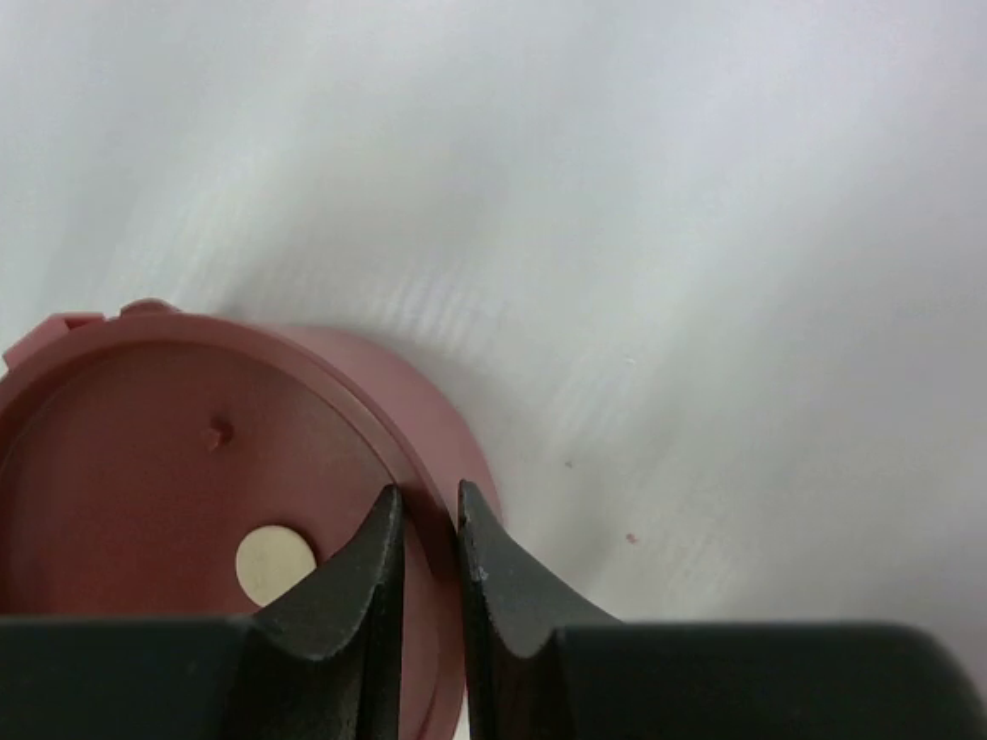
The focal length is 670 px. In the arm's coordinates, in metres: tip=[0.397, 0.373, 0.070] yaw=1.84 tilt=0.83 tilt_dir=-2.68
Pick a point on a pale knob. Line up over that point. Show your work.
Pale knob: pixel (274, 565)
Where the gripper would land: (430, 502)
Offset right in the picture: about -0.039 m
Offset up in the picture: about -0.017 m
Picture right, in the arm's axes = (cos(yaw), sin(yaw)) = (cos(1.84), sin(1.84)) = (-0.266, 0.964)
Picture up, in the arm's axes = (-sin(yaw), cos(yaw)) = (-0.964, -0.266)
Move = offset right * picture right + offset up * picture up = -0.039 * (-0.266, 0.964) + (-0.017) * (-0.964, -0.266) = (0.027, -0.033) m
Target = tip + move = (0.397, 0.373) + (0.027, -0.033) = (0.424, 0.340) m
Distance to move = sqrt(0.027^2 + (-0.033)^2) = 0.043 m
Lined up to begin with (within 0.02 m)? 0.043 >= 0.02, so no
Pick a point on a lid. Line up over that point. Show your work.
Lid: pixel (154, 478)
Where the gripper would land: (430, 502)
Offset right in the picture: about -0.072 m
Offset up in the picture: about 0.003 m
Picture right, in the arm's axes = (cos(yaw), sin(yaw)) = (cos(1.84), sin(1.84)) = (-0.266, 0.964)
Picture up, in the arm's axes = (-sin(yaw), cos(yaw)) = (-0.964, -0.266)
Move = offset right * picture right + offset up * picture up = -0.072 * (-0.266, 0.964) + 0.003 * (-0.964, -0.266) = (0.016, -0.070) m
Target = tip + move = (0.397, 0.373) + (0.016, -0.070) = (0.413, 0.303) m
Distance to move = sqrt(0.016^2 + (-0.070)^2) = 0.072 m
Lined up to begin with (within 0.02 m)? 0.072 >= 0.02, so no
